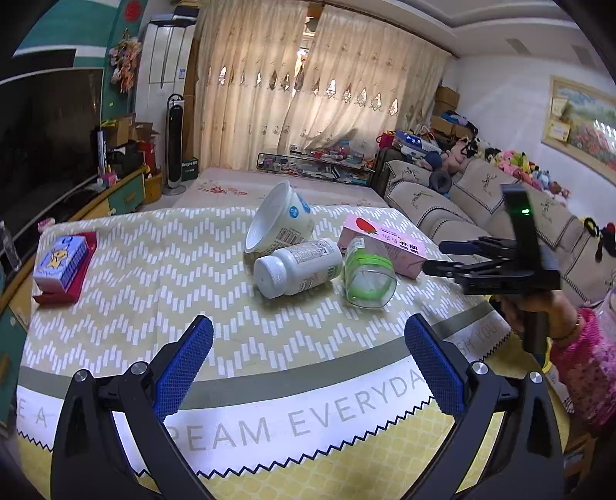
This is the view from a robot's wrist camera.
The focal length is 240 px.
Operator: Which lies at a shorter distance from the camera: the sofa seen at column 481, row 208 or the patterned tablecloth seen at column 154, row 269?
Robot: The patterned tablecloth.
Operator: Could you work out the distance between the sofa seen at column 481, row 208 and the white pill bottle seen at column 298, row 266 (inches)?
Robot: 79.7 inches.
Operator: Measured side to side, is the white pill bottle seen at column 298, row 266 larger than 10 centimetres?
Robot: No.
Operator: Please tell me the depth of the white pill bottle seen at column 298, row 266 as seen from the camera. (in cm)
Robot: 21.0 centimetres.
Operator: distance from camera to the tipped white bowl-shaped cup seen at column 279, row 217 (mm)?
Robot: 227 millimetres.
